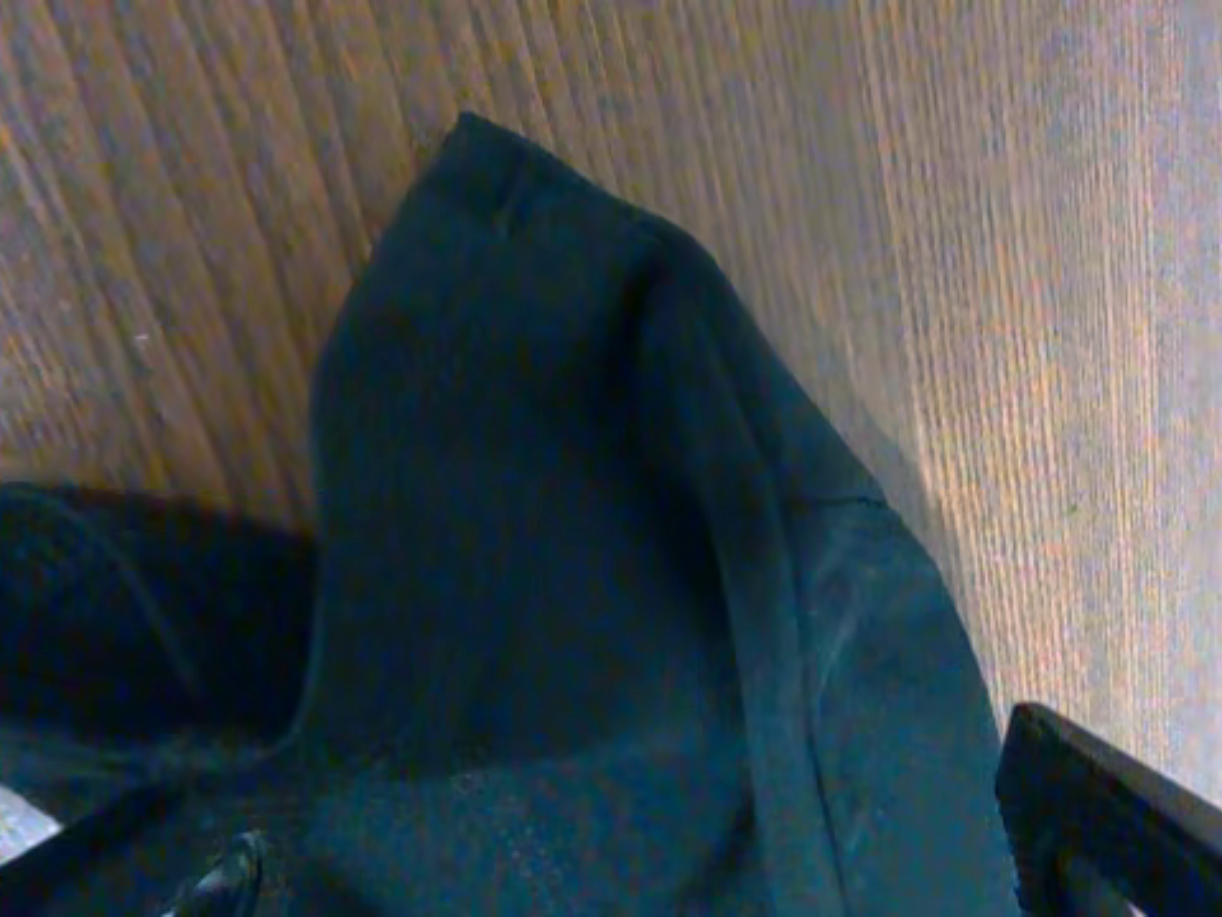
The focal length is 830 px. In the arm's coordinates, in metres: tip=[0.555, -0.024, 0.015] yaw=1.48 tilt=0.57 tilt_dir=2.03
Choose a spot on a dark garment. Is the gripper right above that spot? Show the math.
Dark garment: at (607, 696)
Going straight down, the gripper lands at: (578, 684)
Error right in the picture ≈ 0.004 m
Error up in the picture ≈ -0.003 m
Picture right, in the arm's axes = (cos(yaw), sin(yaw)) = (cos(1.48), sin(1.48)) = (0.091, 0.996)
Picture up, in the arm's axes = (-sin(yaw), cos(yaw)) = (-0.996, 0.091)
Move = error right · picture right + error up · picture up = 0.004 · (0.091, 0.996) + (-0.003) · (-0.996, 0.091) = (0.003, 0.004) m
Goal = tip + move = (0.555, -0.024) + (0.003, 0.004) = (0.558, -0.020) m
Distance to move = √(0.003² + 0.004²) = 0.005 m
Lined up (within 0.02 m)? 0.005 < 0.02, so yes
